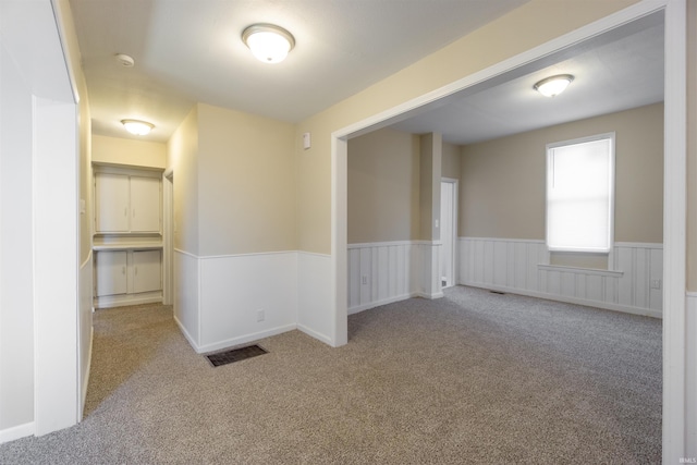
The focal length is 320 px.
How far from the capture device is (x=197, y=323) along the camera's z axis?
3121 mm

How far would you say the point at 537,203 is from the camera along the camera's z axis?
5199 millimetres

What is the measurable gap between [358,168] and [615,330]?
3605 mm

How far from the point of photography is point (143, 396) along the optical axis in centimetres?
228

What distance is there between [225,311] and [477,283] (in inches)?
181

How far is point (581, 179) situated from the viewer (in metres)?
4.71

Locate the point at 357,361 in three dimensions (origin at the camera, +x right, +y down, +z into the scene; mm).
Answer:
(83, 1155, 2855)

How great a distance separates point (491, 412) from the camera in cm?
206

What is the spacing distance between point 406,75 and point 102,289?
5.02 meters

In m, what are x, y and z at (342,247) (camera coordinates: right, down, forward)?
(-0.06, 0.15, 3.23)

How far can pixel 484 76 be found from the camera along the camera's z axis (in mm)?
1926

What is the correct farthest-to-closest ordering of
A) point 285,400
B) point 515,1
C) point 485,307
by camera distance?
point 485,307
point 285,400
point 515,1

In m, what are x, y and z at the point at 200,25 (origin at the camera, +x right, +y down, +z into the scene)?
(-0.90, -1.26, 1.94)

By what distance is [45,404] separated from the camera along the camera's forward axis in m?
1.88

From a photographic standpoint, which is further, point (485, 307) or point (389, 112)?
point (485, 307)

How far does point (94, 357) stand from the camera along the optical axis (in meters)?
2.94

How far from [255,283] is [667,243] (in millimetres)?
3209

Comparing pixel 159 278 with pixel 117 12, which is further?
pixel 159 278

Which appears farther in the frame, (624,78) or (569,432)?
(624,78)

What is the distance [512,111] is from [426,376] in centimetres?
357

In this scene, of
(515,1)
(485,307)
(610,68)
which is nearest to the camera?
(515,1)

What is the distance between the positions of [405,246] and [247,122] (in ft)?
9.67

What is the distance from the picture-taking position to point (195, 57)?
230 centimetres
